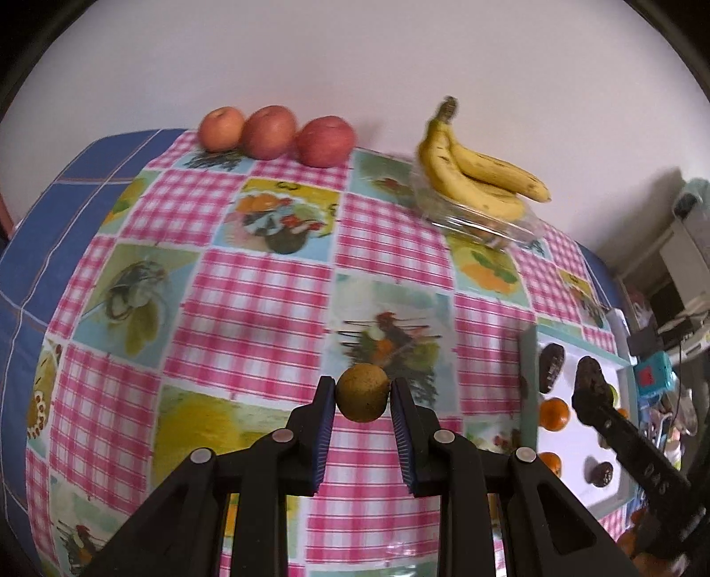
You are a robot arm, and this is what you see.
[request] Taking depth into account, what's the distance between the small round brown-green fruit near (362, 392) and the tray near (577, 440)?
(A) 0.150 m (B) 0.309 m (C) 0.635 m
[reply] B
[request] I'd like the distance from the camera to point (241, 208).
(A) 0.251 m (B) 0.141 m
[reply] A
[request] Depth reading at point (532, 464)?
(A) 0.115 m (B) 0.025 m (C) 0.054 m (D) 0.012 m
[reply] C
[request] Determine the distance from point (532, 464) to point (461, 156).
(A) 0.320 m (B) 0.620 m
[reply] A
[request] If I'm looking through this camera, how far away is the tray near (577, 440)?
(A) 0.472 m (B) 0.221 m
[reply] B
